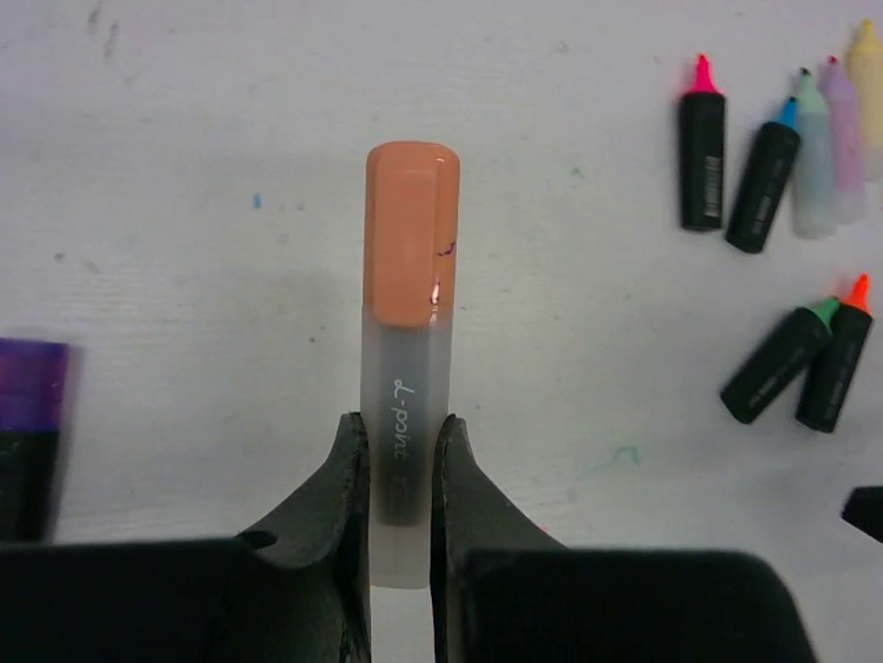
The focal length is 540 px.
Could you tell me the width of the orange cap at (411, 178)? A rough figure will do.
0.02 meters.
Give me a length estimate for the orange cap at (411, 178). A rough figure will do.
0.04 meters.
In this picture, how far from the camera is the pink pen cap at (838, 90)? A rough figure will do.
0.32 meters.
